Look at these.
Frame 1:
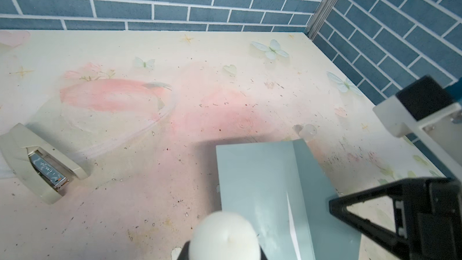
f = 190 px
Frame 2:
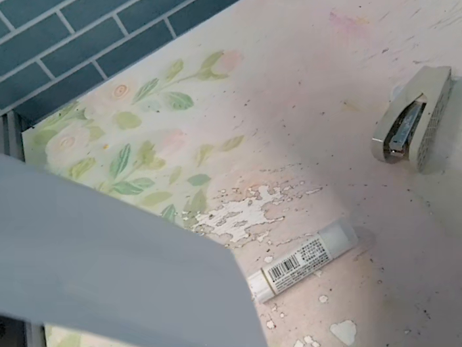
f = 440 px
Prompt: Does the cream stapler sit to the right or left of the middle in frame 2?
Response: right

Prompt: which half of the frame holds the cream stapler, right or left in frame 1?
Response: left

